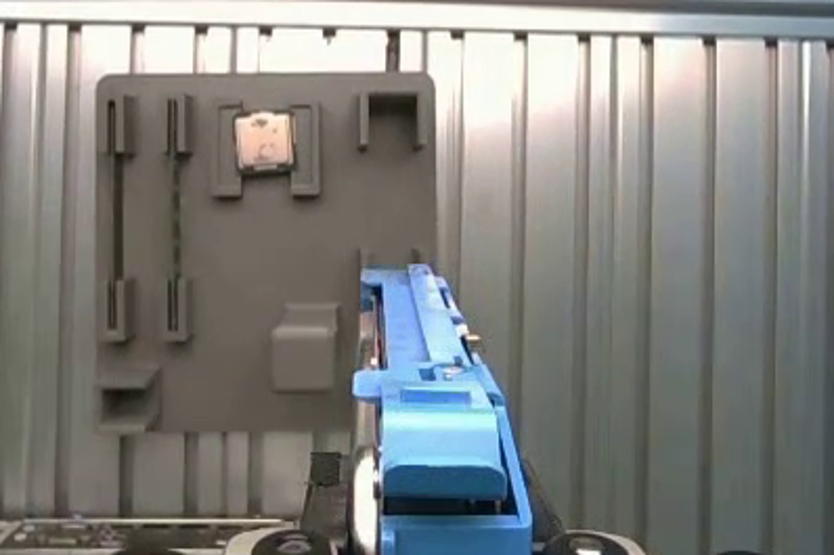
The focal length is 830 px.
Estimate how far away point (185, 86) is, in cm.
50.3
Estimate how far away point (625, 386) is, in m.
0.514
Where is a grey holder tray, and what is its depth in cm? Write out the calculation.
Position in the image: (250, 189)
Endpoints: (266, 76), (266, 430)
Size in pixels = 430 − 76 = 354 px
Physical size ≈ 21.5 cm
Depth = focal length × physical size / size in pixels = 830 × 21.5 / 354 = 50.4 cm
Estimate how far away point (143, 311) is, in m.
0.500
